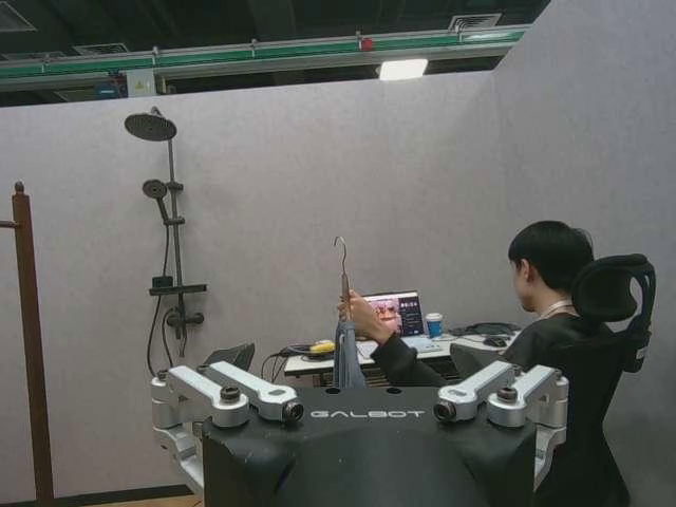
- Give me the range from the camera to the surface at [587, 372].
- 0.951 m
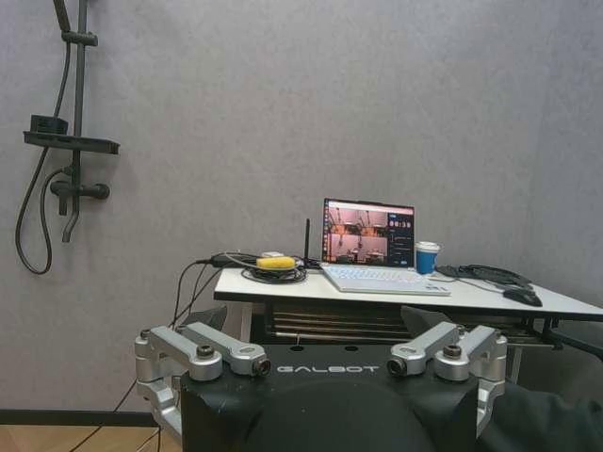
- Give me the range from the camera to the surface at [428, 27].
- 1.444 m
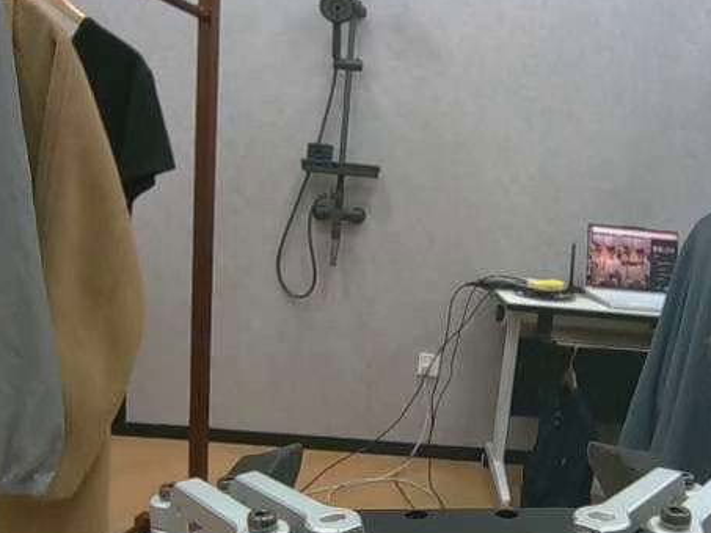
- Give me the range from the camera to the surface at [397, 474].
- 2.264 m
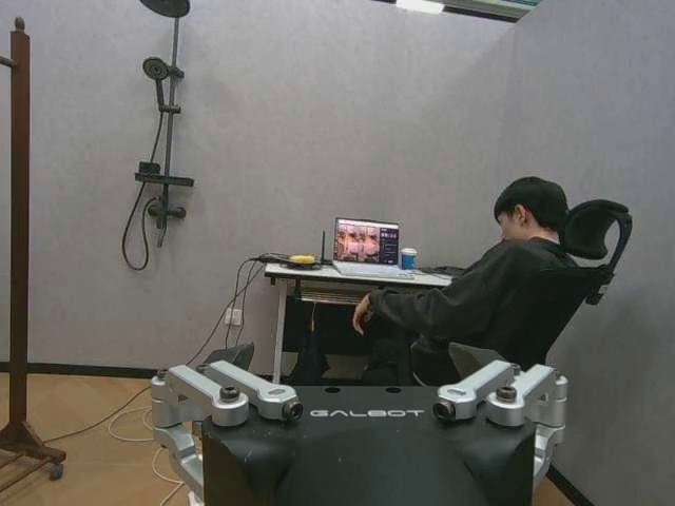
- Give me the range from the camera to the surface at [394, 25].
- 2.226 m
